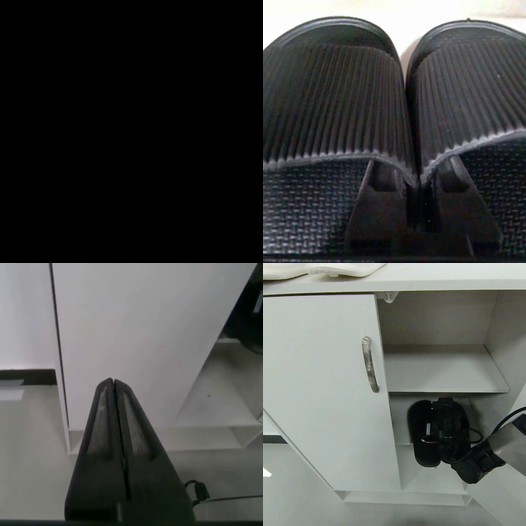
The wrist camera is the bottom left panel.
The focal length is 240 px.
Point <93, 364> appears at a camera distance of 329 millimeters.
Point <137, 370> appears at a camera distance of 351 millimeters.
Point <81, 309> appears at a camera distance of 266 millimeters.
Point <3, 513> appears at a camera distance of 405 millimeters.
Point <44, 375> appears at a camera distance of 574 millimeters.
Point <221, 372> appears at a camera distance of 584 millimeters.
